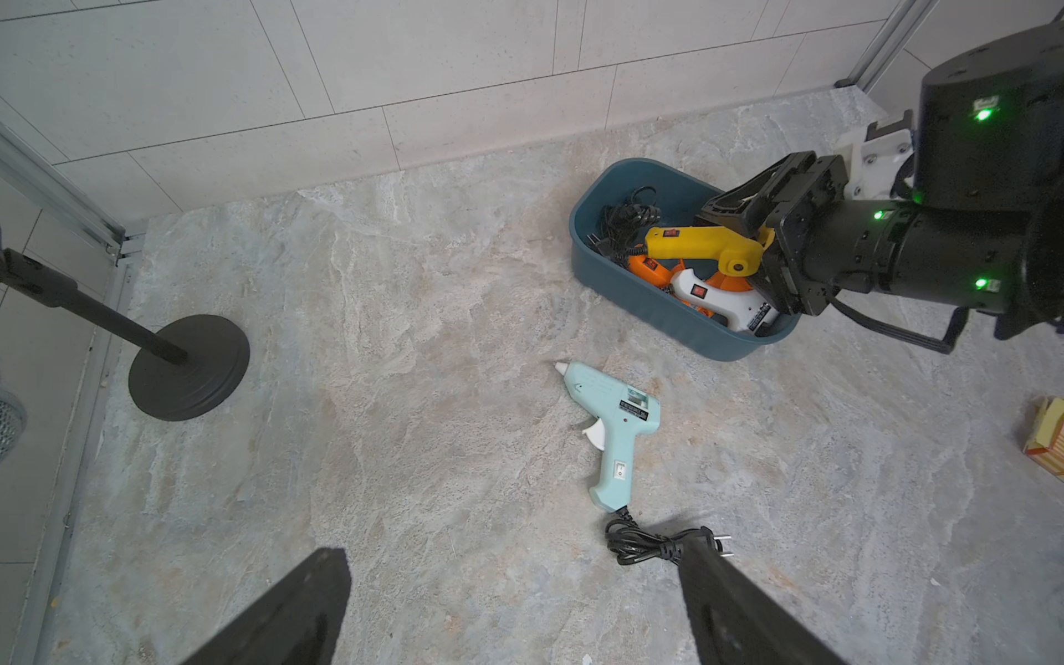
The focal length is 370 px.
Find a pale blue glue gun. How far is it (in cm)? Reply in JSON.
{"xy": [626, 409], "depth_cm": 35.1}
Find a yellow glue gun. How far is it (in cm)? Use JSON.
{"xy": [737, 252], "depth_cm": 34.6}
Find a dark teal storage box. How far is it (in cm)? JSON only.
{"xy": [685, 192], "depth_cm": 44.8}
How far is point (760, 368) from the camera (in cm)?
39.3
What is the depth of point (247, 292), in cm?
43.6
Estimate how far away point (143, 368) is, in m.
0.375
